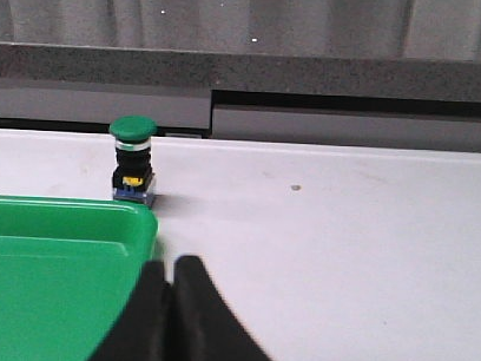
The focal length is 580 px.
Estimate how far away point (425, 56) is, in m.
0.551
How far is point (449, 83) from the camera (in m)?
0.545
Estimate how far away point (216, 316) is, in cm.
9.0
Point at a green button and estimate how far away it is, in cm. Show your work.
Pixel: (136, 128)
Edges: (110, 129), (156, 129)
Apparent span = 156 - 110 = 46 px
Actual span: about 3.6 cm
Depth = focal length * actual span / apparent span = 580 * 3.6 / 46 = 45.4 cm
